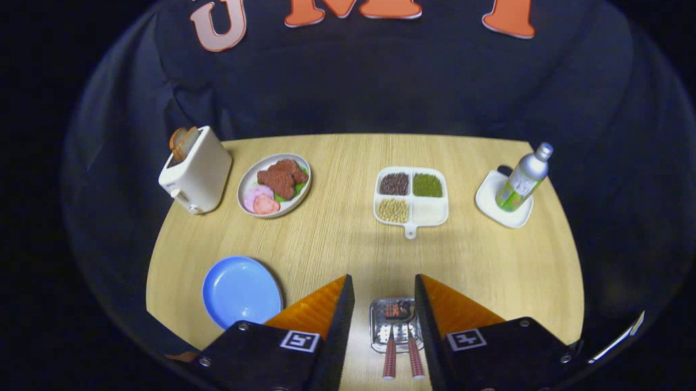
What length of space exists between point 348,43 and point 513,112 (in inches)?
20.54

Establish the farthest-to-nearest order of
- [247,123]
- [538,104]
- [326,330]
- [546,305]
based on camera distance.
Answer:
[247,123], [538,104], [546,305], [326,330]

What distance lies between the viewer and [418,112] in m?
0.581

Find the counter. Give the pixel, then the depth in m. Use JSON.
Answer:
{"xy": [344, 241], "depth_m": 0.423}

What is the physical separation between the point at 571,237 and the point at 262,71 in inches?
39.28

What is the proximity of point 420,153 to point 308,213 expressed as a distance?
1.063ft

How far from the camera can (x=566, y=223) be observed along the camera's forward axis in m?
0.328

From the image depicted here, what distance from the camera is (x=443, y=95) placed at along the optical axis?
51.1 cm

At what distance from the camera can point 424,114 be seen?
22.84 inches

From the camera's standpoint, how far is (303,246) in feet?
1.413

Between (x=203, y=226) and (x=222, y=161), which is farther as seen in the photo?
(x=222, y=161)

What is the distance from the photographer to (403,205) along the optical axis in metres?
0.430

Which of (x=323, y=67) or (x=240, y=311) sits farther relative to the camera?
(x=323, y=67)

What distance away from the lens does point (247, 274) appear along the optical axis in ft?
1.297

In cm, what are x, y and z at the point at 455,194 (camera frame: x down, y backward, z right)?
(-0.2, -44.1, 23.1)

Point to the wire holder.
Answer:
(395, 324)

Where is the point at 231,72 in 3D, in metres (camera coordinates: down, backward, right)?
(-0.464, -0.564, -0.421)

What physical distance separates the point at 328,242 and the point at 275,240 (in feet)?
0.389

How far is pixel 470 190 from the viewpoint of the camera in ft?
1.443
